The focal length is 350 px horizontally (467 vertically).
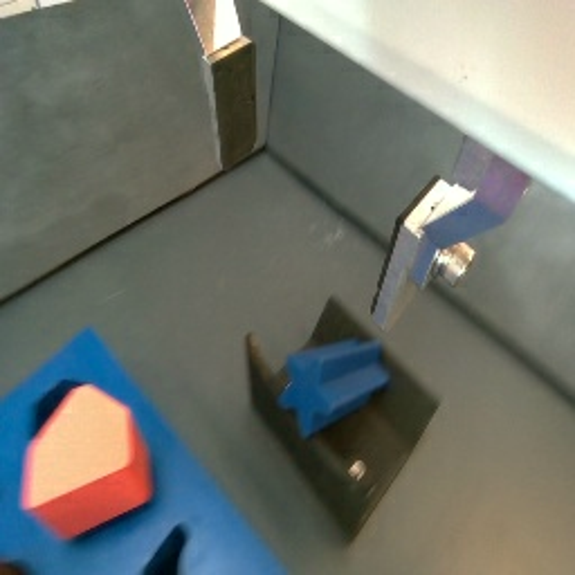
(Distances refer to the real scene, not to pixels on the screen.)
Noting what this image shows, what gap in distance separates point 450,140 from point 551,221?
121mm

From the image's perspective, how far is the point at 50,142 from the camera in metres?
0.40

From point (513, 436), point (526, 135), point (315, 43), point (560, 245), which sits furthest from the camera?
point (315, 43)

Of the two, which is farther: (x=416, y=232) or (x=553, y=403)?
(x=553, y=403)

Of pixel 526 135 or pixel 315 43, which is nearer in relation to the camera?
pixel 526 135

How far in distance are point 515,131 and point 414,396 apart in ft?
0.83

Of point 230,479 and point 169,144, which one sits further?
point 169,144

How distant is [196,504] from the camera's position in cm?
22.8

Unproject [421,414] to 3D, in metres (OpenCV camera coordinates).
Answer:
(0.116, 0.077, 0.289)

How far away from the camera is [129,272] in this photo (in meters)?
0.41

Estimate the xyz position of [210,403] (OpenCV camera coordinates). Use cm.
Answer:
(-6.5, 7.8, 32.2)

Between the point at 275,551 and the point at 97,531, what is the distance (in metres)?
0.12

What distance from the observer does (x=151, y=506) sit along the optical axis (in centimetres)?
22.7

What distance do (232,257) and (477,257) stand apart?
0.897 feet

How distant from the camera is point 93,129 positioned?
42.5cm

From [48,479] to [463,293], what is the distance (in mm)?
381

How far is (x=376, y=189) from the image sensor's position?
0.44m

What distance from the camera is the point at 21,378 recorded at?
0.33m

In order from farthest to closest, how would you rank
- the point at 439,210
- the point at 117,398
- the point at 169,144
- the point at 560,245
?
the point at 169,144 > the point at 560,245 > the point at 117,398 > the point at 439,210

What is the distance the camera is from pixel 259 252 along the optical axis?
430 millimetres

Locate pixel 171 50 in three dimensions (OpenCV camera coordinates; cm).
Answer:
(-14.8, -24.4, 47.4)

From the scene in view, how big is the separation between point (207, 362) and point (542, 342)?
1.067 ft

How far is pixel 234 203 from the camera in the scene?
18.99 inches
